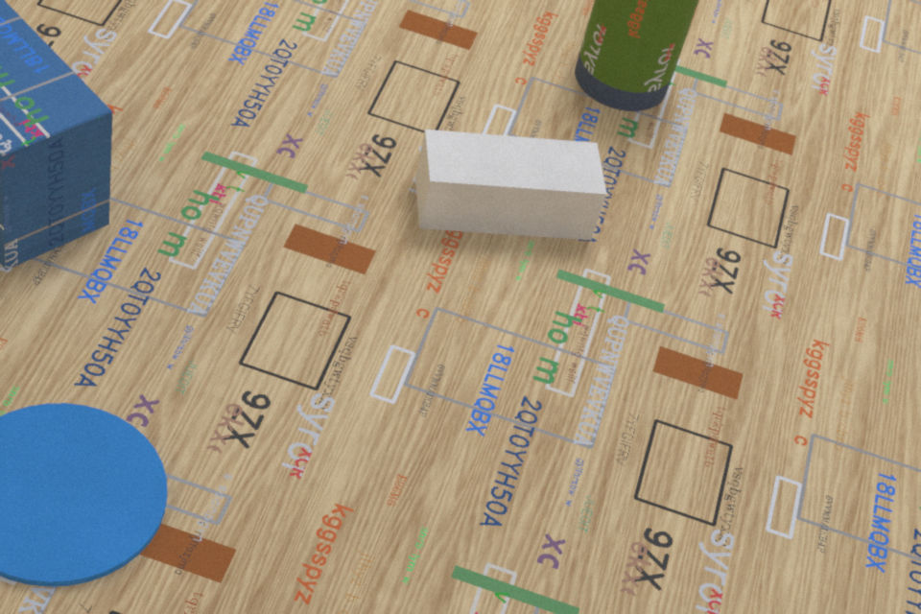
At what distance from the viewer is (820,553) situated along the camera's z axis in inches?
31.82

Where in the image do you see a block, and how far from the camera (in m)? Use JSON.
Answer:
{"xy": [508, 185], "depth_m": 0.889}

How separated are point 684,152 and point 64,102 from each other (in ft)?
1.209

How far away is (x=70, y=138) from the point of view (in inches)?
31.60

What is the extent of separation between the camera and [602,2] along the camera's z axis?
968 millimetres

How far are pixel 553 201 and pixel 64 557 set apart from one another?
0.324 metres

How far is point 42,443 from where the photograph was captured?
2.514ft

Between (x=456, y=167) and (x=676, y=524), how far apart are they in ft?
0.737

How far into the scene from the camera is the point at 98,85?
937 mm

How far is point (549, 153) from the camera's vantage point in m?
0.912

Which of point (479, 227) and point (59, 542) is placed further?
point (479, 227)

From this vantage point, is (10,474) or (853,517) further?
(853,517)

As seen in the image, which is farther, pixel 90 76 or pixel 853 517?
pixel 90 76

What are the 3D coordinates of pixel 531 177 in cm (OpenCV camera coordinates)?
(3.8, -6.9, 89.7)

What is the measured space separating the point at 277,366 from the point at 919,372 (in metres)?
0.344

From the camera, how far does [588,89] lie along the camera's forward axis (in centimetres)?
100.4

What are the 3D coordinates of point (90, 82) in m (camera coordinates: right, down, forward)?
(-0.206, -0.126, 0.938)

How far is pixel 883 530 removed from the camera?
0.824 metres
